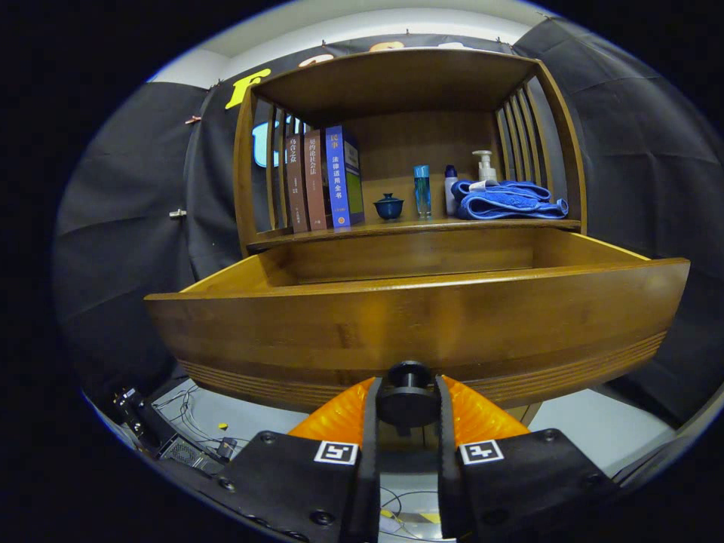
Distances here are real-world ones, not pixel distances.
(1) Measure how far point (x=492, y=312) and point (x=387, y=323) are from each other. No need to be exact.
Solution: 6 cm
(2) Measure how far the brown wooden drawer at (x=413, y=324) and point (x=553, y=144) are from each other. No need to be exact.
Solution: 102 cm
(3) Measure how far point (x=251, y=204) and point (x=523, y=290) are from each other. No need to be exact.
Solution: 43 cm
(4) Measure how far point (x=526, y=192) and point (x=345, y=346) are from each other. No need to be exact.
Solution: 39 cm
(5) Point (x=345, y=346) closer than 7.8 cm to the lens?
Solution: no
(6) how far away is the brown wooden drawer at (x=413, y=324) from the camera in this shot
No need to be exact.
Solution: 14 cm
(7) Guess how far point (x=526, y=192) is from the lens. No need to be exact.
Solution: 32 cm
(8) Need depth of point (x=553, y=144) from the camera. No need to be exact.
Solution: 61 cm
